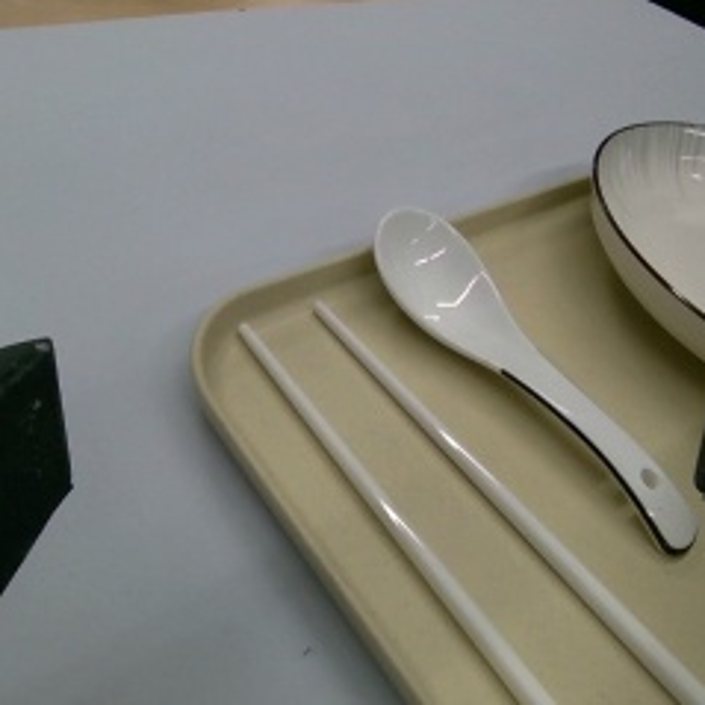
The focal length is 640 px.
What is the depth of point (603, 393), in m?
0.215
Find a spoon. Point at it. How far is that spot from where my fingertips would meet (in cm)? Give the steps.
Where the fingertips would meet: at (373, 362), depth ≈ 11.2 cm
Spoon: at (435, 272), depth ≈ 21.9 cm
Ahead = object depth - fingertip depth = 21.9 - 11.2 = 10.7 cm
Right of the fingertips ≈ 3.1 cm
Down from the fingertips ≈ -2.9 cm
Distance = sqrt(ahead^2 + right^2 + down^2) = sqrt(10.7^2 + 3.1^2 + (-2.9)^2) = 11.5 cm
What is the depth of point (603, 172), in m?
0.266
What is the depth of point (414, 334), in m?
0.215
